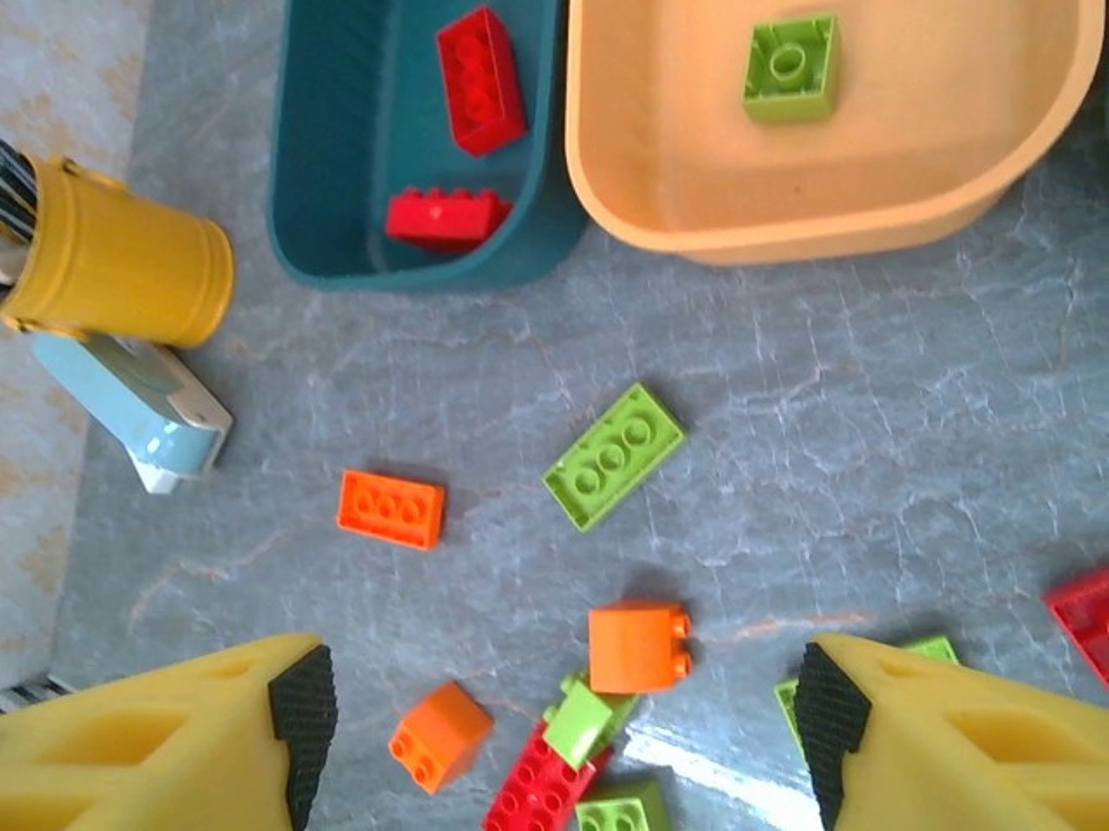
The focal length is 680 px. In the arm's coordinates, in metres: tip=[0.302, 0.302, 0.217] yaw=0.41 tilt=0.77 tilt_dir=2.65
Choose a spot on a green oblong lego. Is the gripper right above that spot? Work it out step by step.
Green oblong lego: pixel (616, 454)
Spot straight below the gripper: (825, 554)
Offset right in the picture ≈ -0.084 m
Offset up in the picture ≈ 0.042 m
Picture right, in the arm's axes = (cos(yaw), sin(yaw)) = (cos(0.41), sin(0.41)) = (0.917, 0.399)
Picture up, in the arm's axes = (-sin(yaw), cos(yaw)) = (-0.399, 0.917)
Move = offset right × picture right + offset up × picture up = -0.084 × (0.917, 0.399) + 0.042 × (-0.399, 0.917) = (-0.094, 0.005) m
Goal = tip + move = (0.302, 0.302) + (-0.094, 0.005) = (0.208, 0.307) m
Length of the move = √((-0.094)² + 0.005²) = 0.094 m
Lined up (within 0.02 m)? 0.094 ≥ 0.02, so no
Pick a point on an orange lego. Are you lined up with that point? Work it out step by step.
Orange lego: pixel (640, 650)
Spot straight below the gripper: (825, 554)
Offset right in the picture ≈ -0.067 m
Offset up in the picture ≈ -0.037 m
Picture right, in the arm's axes = (cos(yaw), sin(yaw)) = (cos(0.41), sin(0.41)) = (0.917, 0.399)
Picture up, in the arm's axes = (-sin(yaw), cos(yaw)) = (-0.399, 0.917)
Move = offset right × picture right + offset up × picture up = -0.067 × (0.917, 0.399) + (-0.037) × (-0.399, 0.917) = (-0.047, -0.061) m
Goal = tip + move = (0.302, 0.302) + (-0.047, -0.061) = (0.255, 0.241) m
Length of the move = √((-0.047)² + (-0.061)²) = 0.077 m
Lined up (within 0.02 m)? 0.077 ≥ 0.02, so no
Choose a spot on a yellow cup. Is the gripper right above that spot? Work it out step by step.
Yellow cup: pixel (130, 264)
Spot straight below the gripper: (825, 554)
Offset right in the picture ≈ -0.370 m
Offset up in the picture ≈ 0.161 m
Picture right, in the arm's axes = (cos(yaw), sin(yaw)) = (cos(0.41), sin(0.41)) = (0.917, 0.399)
Picture up, in the arm's axes = (-sin(yaw), cos(yaw)) = (-0.399, 0.917)
Move = offset right × picture right + offset up × picture up = -0.370 × (0.917, 0.399) + 0.161 × (-0.399, 0.917) = (-0.404, 0.000) m
Goal = tip + move = (0.302, 0.302) + (-0.404, 0.000) = (-0.102, 0.302) m
Length of the move = √((-0.404)² + 0.000²) = 0.404 m
Lined up (within 0.02 m)? 0.404 ≥ 0.02, so no
